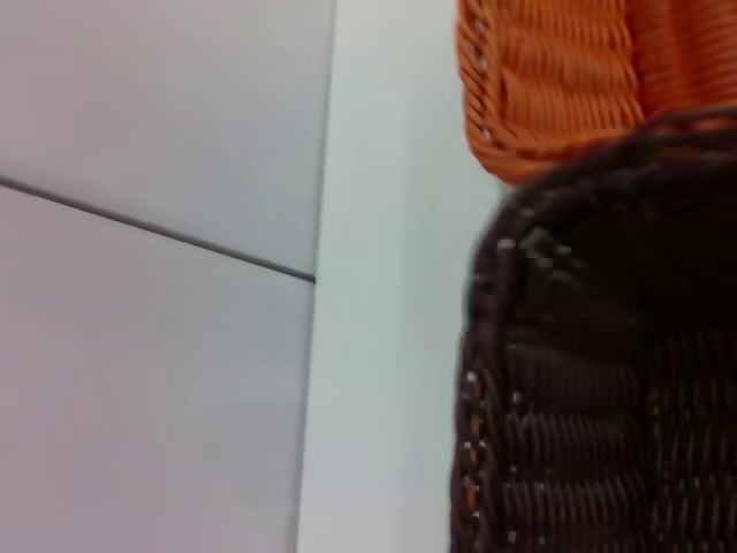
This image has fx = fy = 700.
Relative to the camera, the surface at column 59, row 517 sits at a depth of 32.8 centimeters.
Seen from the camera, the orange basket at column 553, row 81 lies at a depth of 37.1 centimeters.
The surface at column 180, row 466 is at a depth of 37.6 centimeters.
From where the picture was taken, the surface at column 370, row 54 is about 50.1 centimeters away.
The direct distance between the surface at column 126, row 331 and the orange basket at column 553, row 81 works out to 25.7 centimeters.
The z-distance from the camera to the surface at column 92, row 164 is 35.6 centimeters.
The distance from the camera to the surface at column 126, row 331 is 36.1 centimeters.
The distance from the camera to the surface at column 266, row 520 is 41.5 centimeters.
